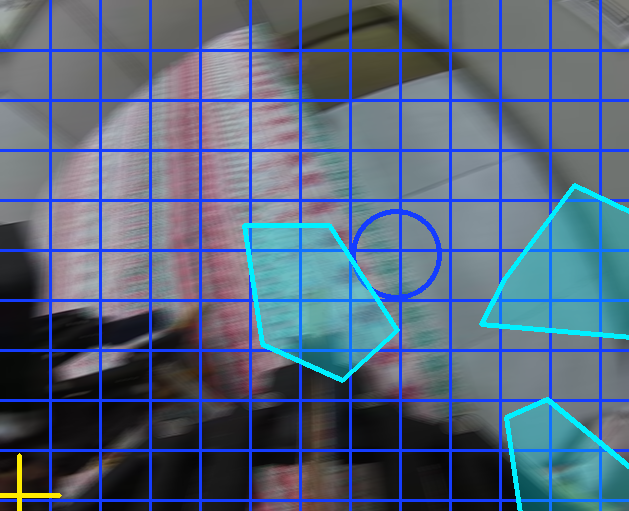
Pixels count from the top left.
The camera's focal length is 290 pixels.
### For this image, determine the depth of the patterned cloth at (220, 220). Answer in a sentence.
The patterned cloth at (220, 220) appears at a camera distance of 0.235 m.

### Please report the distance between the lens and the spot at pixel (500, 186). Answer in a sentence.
The spot at pixel (500, 186) lies at roughly 0.478 m from the camera.

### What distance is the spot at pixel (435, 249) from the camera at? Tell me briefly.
The depth of the spot at pixel (435, 249) is 0.489 m.

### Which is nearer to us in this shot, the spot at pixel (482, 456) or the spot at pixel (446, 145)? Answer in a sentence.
Comparing the spot at pixel (482, 456) with the spot at pixel (446, 145), the nearer to the camera is the spot at pixel (482, 456).

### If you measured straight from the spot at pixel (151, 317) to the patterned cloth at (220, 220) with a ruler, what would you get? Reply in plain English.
Straight-line distance, the spot at pixel (151, 317) to the patterned cloth at (220, 220): 0.099 m.

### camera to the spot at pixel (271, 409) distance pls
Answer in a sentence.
The camera sees the spot at pixel (271, 409) at a depth of 0.062 m.

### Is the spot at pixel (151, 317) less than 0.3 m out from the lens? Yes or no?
yes

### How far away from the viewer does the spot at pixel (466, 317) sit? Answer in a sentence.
The distance from the camera to the spot at pixel (466, 317) is 0.441 m.

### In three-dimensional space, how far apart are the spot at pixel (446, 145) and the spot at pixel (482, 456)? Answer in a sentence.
The spot at pixel (446, 145) and the spot at pixel (482, 456) sit about 0.620 m from each other.

